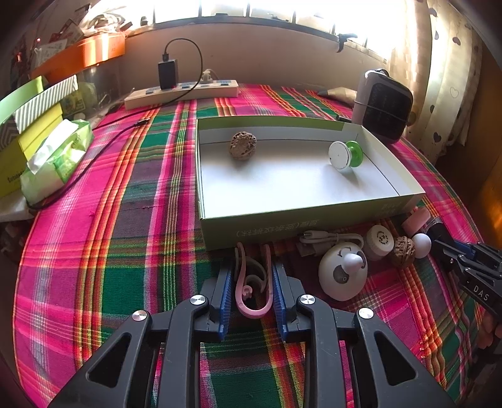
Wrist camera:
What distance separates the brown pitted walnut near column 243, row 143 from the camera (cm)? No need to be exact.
about 18 cm

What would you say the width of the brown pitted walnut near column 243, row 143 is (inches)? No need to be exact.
about 1 in

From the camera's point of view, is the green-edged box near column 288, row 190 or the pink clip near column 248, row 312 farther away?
the green-edged box

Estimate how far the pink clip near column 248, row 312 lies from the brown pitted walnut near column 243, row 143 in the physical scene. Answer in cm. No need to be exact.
about 15 cm

